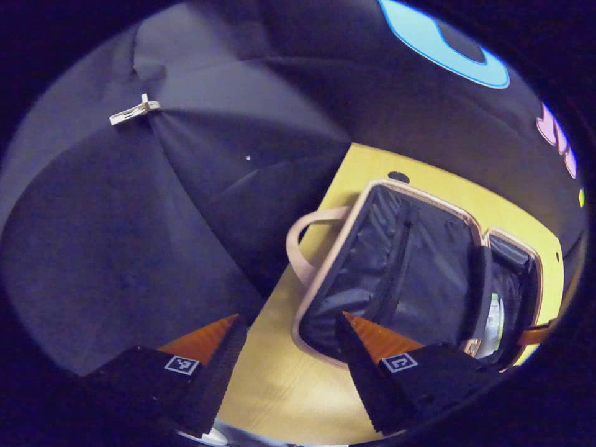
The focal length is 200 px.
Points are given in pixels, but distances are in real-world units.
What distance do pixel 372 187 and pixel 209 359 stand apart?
0.299 meters

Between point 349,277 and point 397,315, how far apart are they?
3.18 inches

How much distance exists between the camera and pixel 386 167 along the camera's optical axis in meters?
0.423

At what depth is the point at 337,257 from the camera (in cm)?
22.6

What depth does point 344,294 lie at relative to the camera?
0.672 ft

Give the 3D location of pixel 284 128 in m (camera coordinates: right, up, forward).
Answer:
(-0.030, 0.251, 0.415)

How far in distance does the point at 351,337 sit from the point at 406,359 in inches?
1.84

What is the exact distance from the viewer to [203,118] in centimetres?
32.2

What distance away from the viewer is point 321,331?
18.3cm

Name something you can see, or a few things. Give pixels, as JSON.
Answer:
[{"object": "looped handle", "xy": [305, 233]}]

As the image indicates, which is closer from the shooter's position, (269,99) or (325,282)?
(325,282)

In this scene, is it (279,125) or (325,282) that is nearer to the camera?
(325,282)

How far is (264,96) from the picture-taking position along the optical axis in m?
0.338

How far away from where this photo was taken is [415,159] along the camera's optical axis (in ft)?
1.431

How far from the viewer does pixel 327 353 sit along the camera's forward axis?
0.538ft

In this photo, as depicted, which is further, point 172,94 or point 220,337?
point 172,94

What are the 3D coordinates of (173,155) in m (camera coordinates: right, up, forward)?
(-0.261, 0.166, 0.338)

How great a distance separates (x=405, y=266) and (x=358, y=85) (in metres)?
0.380
